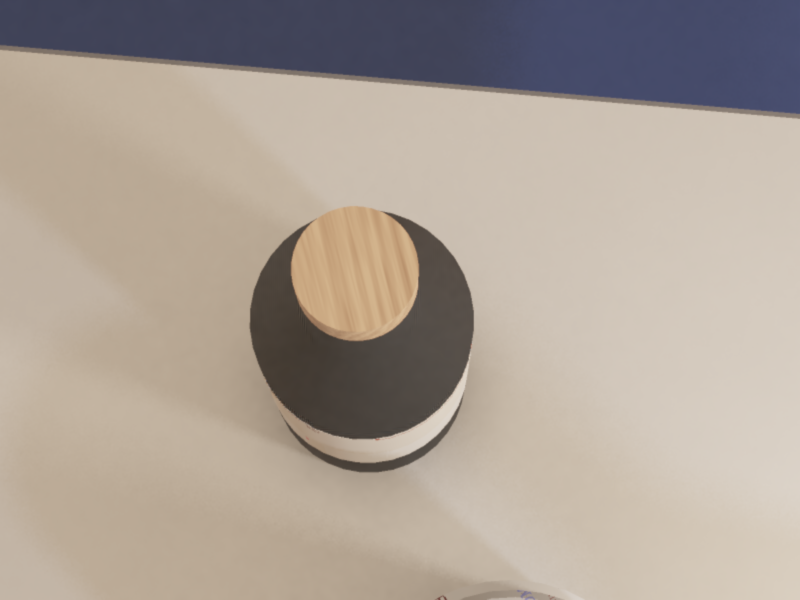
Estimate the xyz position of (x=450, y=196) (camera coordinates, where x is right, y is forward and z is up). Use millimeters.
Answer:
(16, 933, 33)

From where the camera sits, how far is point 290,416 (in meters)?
0.827

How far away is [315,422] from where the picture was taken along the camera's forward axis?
787 mm

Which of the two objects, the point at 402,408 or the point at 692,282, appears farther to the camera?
the point at 692,282

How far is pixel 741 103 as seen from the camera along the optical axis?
5.315 feet

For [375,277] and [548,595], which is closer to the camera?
[375,277]

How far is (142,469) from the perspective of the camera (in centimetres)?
92.2

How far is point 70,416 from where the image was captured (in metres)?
0.924

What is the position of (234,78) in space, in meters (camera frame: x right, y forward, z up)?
(-0.053, 0.939, 0.070)

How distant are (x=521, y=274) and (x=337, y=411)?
0.551ft

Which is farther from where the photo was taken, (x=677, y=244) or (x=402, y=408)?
(x=677, y=244)

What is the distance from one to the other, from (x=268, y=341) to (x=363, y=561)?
0.161 meters

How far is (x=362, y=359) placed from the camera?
0.743 meters

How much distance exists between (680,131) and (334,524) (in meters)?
0.165

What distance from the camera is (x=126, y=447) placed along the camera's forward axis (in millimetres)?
923

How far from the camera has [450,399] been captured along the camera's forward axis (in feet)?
2.680

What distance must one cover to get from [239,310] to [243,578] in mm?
84
